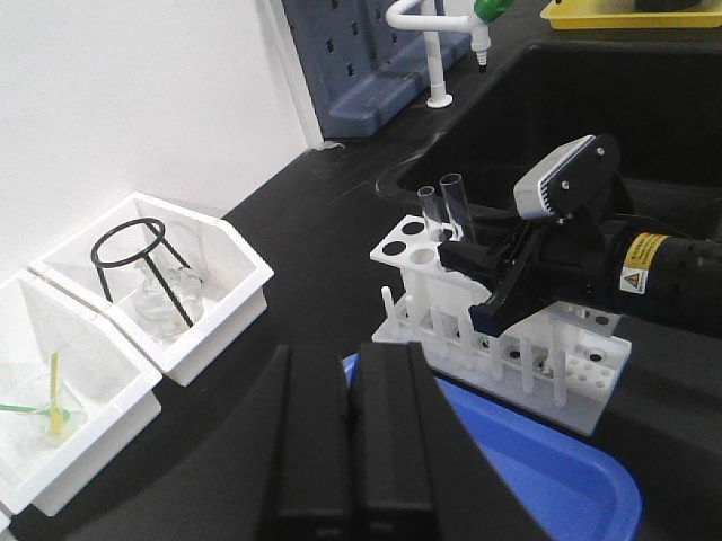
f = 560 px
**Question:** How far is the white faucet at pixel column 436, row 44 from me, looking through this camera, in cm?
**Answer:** 89.8 cm

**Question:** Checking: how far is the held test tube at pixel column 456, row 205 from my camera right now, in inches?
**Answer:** 17.5 in

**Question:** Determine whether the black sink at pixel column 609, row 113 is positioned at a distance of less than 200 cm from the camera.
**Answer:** yes

